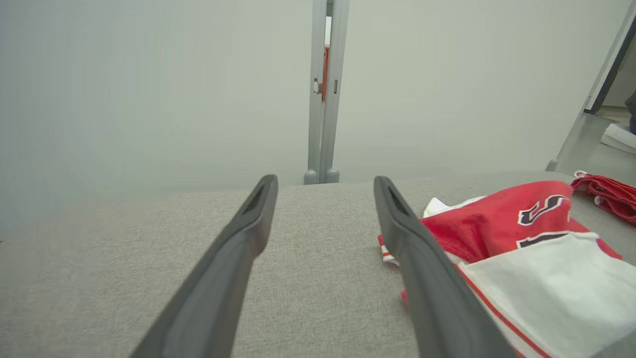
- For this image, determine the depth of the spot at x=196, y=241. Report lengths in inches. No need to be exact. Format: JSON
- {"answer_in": 11}
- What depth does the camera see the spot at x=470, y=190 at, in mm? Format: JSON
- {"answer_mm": 425}
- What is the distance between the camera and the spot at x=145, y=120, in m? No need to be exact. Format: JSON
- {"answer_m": 0.56}
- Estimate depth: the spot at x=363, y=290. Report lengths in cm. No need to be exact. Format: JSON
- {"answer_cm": 23}
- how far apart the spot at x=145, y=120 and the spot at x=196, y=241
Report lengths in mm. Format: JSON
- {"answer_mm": 437}
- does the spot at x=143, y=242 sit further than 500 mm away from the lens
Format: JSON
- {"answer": false}
